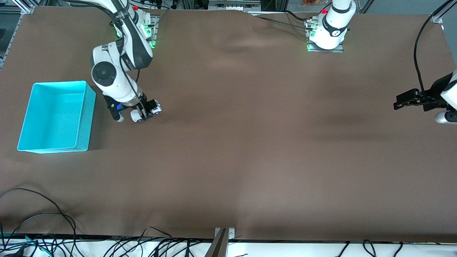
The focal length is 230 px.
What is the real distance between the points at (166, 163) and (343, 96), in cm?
91.6
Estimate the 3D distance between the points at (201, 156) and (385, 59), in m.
1.088
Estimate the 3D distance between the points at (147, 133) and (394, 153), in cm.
115.1
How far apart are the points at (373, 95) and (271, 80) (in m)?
0.512
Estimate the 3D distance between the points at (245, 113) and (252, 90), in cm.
12.8
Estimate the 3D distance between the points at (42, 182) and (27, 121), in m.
0.282
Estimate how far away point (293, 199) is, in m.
1.001
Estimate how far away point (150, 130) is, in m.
1.102
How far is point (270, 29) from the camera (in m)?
1.278
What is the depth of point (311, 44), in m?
1.262
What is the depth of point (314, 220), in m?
0.978
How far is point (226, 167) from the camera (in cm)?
104.7
